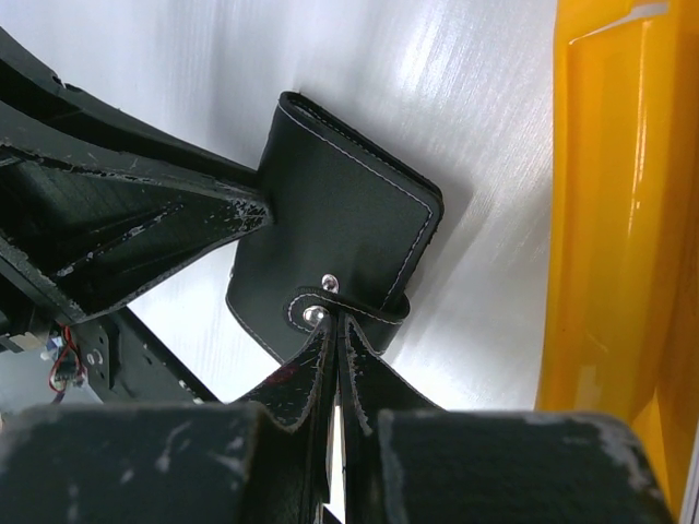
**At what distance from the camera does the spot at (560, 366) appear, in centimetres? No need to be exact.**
10 centimetres

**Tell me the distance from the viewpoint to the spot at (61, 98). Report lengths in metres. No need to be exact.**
0.14 metres

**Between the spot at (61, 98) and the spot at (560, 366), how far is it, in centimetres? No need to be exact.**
17 centimetres

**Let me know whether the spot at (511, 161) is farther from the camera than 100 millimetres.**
Yep

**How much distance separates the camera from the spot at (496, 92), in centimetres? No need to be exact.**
12 centimetres

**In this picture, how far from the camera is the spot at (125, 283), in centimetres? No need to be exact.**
16 centimetres

